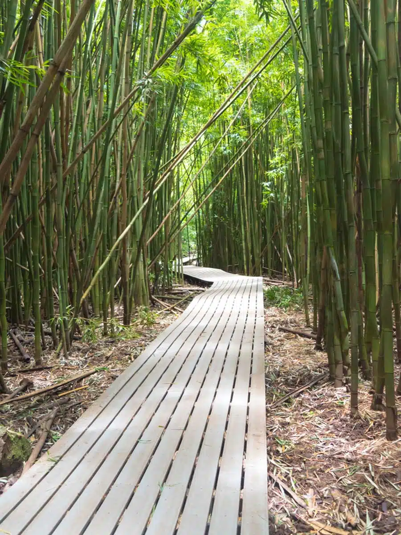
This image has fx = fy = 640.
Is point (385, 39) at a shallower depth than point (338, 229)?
Yes
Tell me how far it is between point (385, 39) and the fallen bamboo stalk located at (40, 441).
About 331 centimetres
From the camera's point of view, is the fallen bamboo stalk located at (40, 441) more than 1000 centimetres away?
No
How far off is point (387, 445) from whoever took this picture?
About 396 centimetres
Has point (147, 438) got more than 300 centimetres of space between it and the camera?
Yes
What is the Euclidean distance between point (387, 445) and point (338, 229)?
About 157 centimetres
